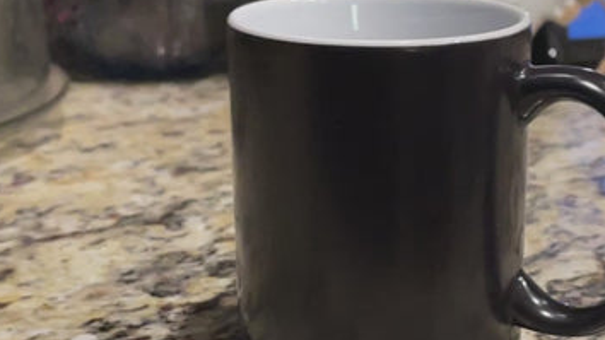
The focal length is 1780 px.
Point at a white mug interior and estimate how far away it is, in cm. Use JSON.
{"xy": [378, 19], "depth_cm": 51.4}
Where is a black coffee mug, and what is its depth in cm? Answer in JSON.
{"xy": [404, 192], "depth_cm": 45.2}
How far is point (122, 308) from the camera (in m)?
0.542
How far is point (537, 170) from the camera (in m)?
0.683
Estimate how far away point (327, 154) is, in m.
0.450
